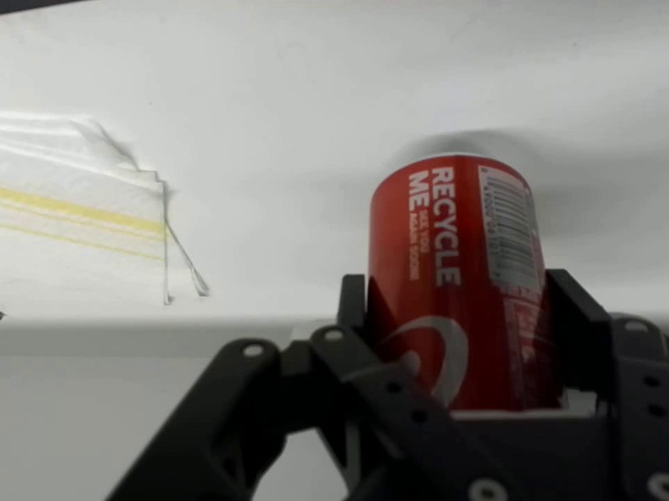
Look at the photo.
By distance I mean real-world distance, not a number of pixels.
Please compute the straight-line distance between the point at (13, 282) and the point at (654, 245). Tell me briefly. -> Straight line: 37.4 centimeters.
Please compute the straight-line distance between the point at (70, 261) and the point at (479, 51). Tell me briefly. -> Straight line: 25.8 centimeters.
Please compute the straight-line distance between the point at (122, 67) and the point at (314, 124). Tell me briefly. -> Straight line: 6.6 centimeters.
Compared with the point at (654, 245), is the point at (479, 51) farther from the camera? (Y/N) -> N
